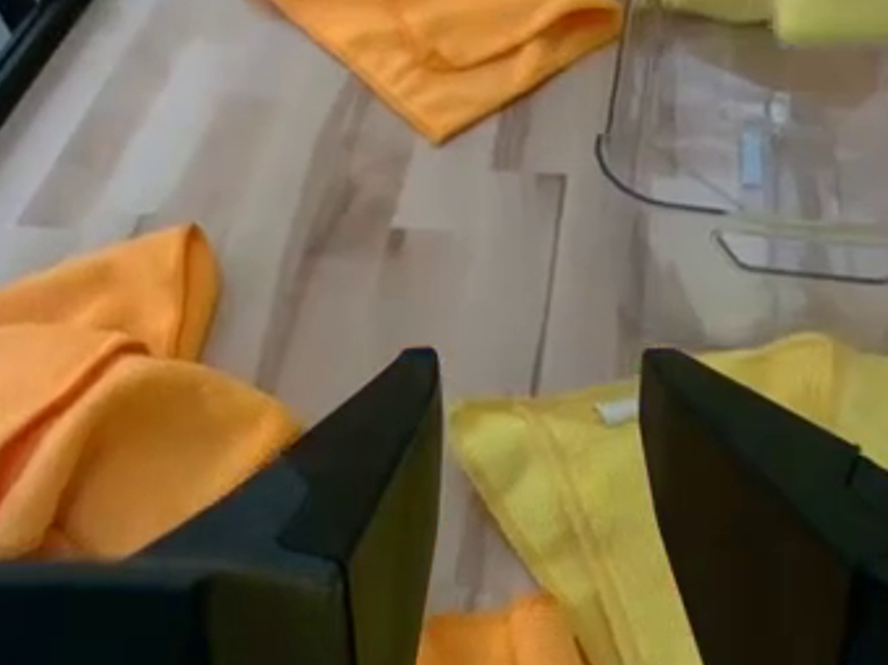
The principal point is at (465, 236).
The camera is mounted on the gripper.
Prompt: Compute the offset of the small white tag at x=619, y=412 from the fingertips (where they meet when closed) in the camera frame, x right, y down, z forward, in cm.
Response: 5.3, 5.4, 24.1

